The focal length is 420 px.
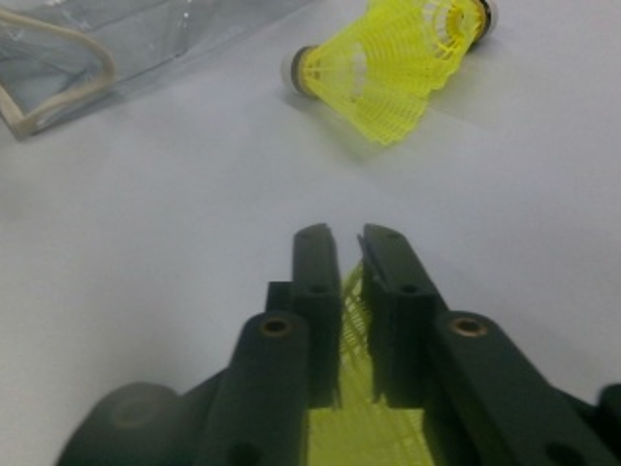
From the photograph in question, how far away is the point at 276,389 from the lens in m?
0.06

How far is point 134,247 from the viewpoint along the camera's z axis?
19.2 centimetres

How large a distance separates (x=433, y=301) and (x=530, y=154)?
154 millimetres

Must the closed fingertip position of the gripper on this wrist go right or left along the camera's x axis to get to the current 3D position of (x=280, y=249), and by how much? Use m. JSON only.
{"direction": "left", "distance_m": 0.021}

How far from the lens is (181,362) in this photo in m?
0.15

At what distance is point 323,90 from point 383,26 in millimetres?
42

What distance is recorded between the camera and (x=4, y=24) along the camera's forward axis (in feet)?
0.65

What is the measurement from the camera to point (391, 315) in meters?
0.08

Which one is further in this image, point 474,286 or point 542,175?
point 542,175

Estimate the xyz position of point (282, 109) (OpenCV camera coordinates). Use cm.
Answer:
(-1.6, -7.1, 24.4)

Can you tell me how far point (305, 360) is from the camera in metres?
0.06

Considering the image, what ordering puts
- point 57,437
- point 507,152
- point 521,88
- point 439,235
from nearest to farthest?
point 57,437, point 439,235, point 507,152, point 521,88

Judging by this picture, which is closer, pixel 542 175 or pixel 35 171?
pixel 542 175

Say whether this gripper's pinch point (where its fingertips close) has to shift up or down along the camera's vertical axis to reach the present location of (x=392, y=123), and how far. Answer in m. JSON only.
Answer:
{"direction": "up", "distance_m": 0.064}

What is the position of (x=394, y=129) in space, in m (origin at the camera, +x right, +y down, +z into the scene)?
(0.044, -0.054, 0.219)

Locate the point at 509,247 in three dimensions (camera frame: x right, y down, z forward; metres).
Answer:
(0.080, 0.006, 0.169)

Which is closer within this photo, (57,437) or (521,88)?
(57,437)

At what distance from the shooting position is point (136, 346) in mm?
161

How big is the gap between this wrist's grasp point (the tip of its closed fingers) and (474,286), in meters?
0.07

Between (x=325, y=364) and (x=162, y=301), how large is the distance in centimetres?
11.3

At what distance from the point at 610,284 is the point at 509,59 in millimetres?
154

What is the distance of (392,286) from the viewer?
81mm

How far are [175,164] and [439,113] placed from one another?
0.14 metres

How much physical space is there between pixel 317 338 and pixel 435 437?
26mm

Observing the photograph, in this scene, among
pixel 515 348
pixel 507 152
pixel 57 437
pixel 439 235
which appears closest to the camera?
pixel 515 348

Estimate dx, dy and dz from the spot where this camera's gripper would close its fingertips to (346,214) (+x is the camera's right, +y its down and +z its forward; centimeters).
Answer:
(0.8, -1.5, 7.8)

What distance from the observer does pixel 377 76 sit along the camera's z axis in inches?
8.84
